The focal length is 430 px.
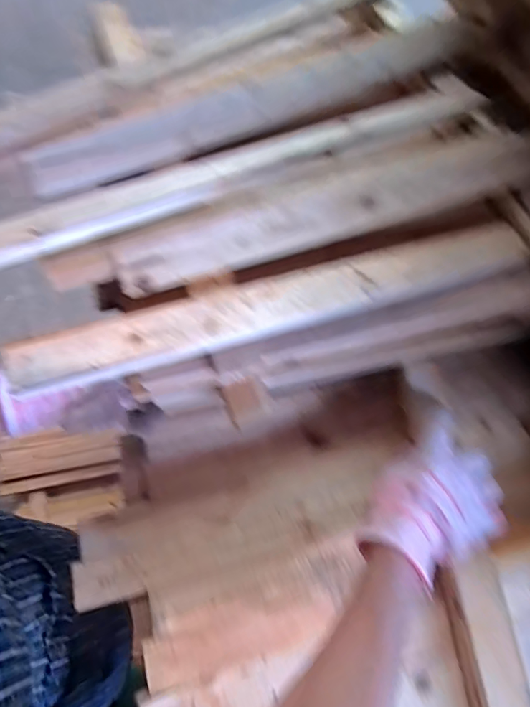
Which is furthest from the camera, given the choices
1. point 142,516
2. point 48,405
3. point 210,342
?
point 142,516

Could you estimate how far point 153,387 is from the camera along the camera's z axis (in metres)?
0.387

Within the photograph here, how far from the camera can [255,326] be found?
1.209 ft

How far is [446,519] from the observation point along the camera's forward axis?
1.262 ft

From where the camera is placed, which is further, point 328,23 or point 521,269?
point 328,23

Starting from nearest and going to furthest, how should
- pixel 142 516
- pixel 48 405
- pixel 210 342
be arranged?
pixel 210 342
pixel 48 405
pixel 142 516

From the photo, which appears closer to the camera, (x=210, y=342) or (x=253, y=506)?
(x=210, y=342)

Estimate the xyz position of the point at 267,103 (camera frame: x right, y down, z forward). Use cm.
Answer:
(0.2, -25.3, 45.0)

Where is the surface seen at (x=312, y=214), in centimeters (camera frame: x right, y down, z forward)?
(4.3, -12.6, 39.9)

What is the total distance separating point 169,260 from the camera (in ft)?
1.229

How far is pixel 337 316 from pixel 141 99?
12.23 inches

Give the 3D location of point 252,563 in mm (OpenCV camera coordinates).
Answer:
(-12, 210, 413)

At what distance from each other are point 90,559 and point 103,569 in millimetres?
16

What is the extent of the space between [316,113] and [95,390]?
1.222 ft

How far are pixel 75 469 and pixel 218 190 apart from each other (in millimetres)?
1099

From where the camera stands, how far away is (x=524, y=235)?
452 mm

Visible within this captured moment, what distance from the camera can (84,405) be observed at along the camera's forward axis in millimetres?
409

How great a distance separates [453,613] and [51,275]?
0.478 metres

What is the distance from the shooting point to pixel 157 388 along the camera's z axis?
38.9cm

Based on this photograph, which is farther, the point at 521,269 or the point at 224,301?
the point at 521,269

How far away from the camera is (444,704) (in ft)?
1.196

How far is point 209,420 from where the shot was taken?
0.473 metres

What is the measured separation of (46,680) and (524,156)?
0.693 metres
